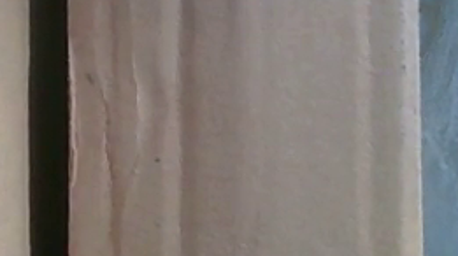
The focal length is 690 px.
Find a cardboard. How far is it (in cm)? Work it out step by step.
Position in the image: (248, 218)
Edges: (70, 47), (415, 46)
Apparent size = √((415 − 70)² + (47 − 46)²) = 345 px
True size ≈ 3.6 cm
Depth = focal length × true size ÷ apparent size = 690 × 3.6 ÷ 345 = 7.2 cm
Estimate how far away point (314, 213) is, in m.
0.07
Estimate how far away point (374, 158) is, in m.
0.07
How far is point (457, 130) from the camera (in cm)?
17.1
